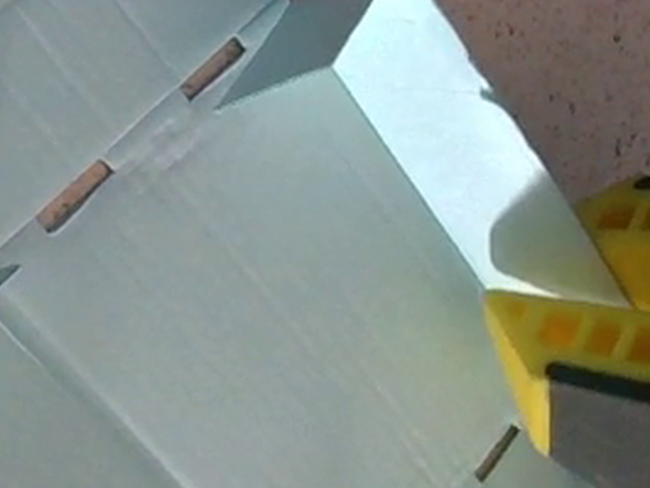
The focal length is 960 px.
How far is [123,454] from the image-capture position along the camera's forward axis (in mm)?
229

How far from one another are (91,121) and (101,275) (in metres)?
0.04

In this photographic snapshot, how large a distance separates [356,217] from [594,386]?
0.07 meters

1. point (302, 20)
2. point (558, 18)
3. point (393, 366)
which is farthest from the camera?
point (558, 18)

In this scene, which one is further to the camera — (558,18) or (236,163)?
(558,18)

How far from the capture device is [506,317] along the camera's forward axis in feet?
0.82

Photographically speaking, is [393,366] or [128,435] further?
[393,366]

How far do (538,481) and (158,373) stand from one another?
0.13 meters

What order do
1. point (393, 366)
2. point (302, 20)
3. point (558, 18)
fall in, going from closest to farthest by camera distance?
point (302, 20) < point (393, 366) < point (558, 18)

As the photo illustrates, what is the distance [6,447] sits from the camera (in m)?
0.21

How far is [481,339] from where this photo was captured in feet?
0.91

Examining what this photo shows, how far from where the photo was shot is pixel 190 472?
23.9 cm

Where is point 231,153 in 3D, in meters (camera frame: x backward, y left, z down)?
(-0.234, 0.023, -0.022)

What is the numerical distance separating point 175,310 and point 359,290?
51 millimetres

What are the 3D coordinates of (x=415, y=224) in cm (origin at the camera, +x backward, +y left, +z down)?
(-25.5, -2.4, -0.6)

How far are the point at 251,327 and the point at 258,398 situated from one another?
0.060 ft

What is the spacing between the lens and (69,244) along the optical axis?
0.21 meters

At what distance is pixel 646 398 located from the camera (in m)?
0.21

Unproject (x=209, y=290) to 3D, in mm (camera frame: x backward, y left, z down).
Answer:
(-236, 28, 11)

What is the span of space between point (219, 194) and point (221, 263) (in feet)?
0.06

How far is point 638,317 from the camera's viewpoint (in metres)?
0.23

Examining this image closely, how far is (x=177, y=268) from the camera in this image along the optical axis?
231mm

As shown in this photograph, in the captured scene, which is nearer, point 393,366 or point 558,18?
point 393,366
